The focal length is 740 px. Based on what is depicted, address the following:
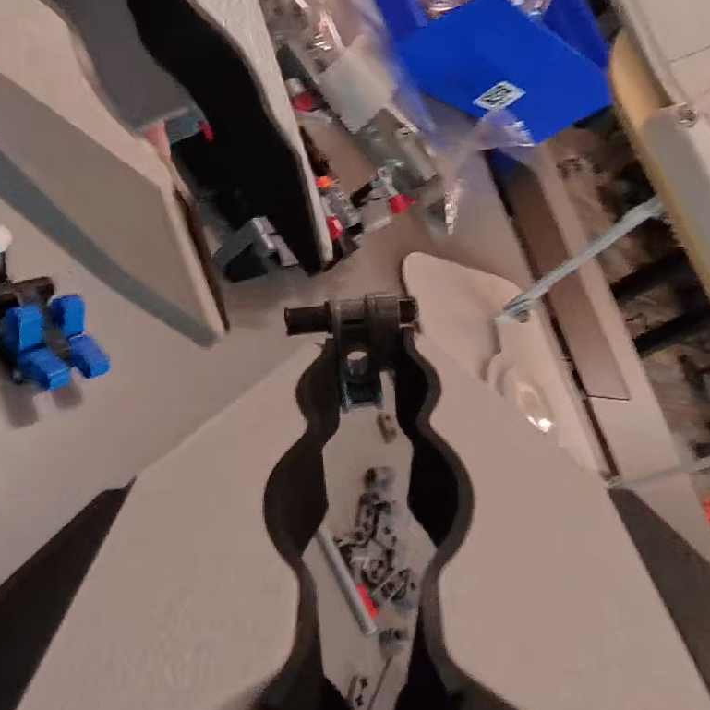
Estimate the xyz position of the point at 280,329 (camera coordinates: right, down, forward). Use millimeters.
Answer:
(-35, -10, 364)

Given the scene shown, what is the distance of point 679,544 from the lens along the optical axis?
8.4 cm

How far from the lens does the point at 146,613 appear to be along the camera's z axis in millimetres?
75

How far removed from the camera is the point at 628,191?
13.955ft

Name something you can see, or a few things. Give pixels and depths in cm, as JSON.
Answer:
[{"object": "cross pin", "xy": [351, 328], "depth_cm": 13.4}]

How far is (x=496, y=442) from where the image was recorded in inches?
3.97

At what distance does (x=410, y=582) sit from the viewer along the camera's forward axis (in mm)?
332

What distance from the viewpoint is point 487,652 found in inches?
2.78

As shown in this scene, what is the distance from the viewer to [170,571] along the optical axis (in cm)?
8.0

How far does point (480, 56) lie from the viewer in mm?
602

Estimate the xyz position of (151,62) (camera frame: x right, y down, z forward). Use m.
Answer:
(-0.039, -0.056, 0.153)
